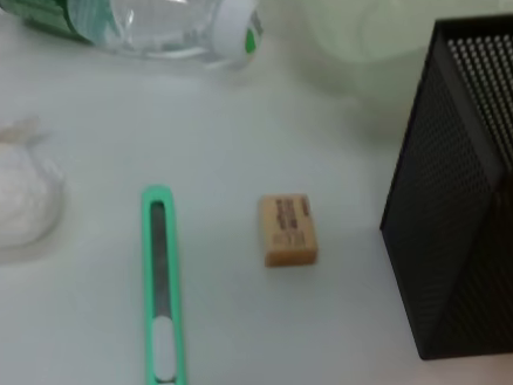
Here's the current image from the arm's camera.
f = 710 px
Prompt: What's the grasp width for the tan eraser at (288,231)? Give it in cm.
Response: 2.3 centimetres.

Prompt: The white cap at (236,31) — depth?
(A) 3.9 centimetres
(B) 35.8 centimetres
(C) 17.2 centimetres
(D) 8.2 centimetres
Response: (B)

